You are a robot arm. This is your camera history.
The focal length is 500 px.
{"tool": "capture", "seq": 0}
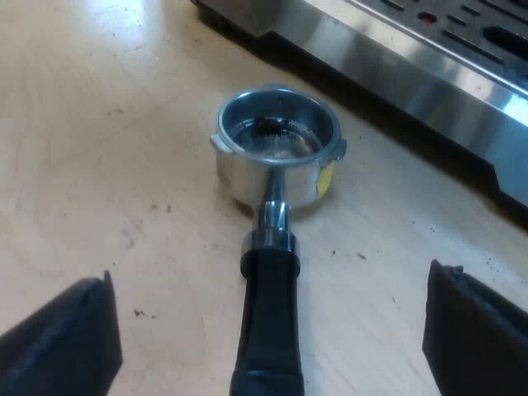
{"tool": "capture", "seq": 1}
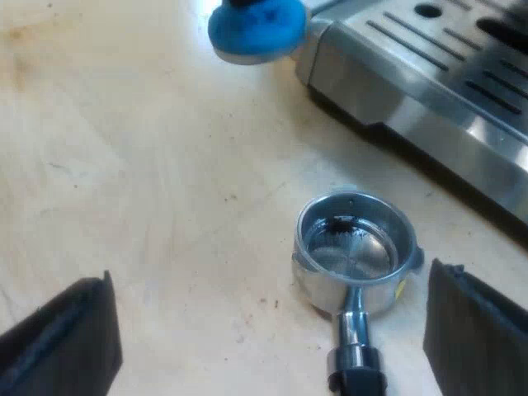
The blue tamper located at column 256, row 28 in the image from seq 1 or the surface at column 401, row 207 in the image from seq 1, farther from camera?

surface at column 401, row 207 in the image from seq 1

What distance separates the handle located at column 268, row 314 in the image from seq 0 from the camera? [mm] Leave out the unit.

184

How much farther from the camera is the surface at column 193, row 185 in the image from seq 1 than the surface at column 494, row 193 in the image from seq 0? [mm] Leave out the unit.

47

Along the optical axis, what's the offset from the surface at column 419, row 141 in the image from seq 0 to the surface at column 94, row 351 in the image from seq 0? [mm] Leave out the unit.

-201

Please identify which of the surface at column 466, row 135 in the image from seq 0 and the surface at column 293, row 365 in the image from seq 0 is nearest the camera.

surface at column 293, row 365 in the image from seq 0

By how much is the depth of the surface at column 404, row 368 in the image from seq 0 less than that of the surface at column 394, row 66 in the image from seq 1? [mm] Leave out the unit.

93

